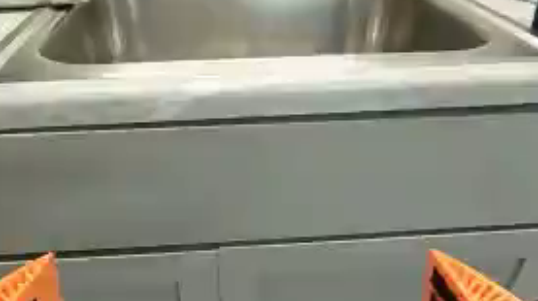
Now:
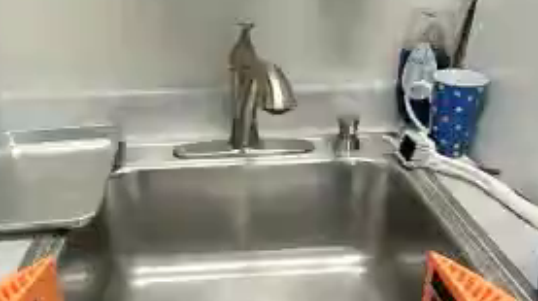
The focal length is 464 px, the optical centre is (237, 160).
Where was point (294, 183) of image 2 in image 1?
[294, 0]
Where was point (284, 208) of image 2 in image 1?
[283, 29]
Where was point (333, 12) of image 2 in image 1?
out of view
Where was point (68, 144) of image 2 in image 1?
out of view
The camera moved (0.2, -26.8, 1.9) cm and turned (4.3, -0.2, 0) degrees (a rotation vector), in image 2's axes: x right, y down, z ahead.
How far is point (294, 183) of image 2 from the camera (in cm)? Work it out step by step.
Match in image 1: (294, 0)
Lens distortion: small
Corrected for the turn = (294, 0) rotated by (-4.3, 0.2, 0) degrees = (294, 38)
Parallax in y = 38 − 183 = -145 px
Pixels from centre = 38 − 160 = -122 px
Depth = (focal length × move down − pixels from centre × move ahead) ÷ parallax = (464 × (-26.8) − (-122) × 1.9) ÷ (-145) = (-12435.2 − (-231.8)) ÷ (-145) = -12203.4 ÷ (-145) = 84.2 cm
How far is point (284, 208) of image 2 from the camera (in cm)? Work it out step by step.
Match in image 1: (283, 29)
Lens distortion: small
Corrected for the turn = (283, 29) rotated by (-4.3, 0.2, 0) degrees = (284, 66)
Parallax in y = 66 − 208 = -142 px
Pixels from centre = 66 − 160 = -94 px
Depth = (focal length × move down − pixels from centre × move ahead) ÷ parallax = (464 × (-26.8) − (-94) × 1.9) ÷ (-142) = (-12435.2 − (-178.6)) ÷ (-142) = -12256.6 ÷ (-142) = 86.3 cm
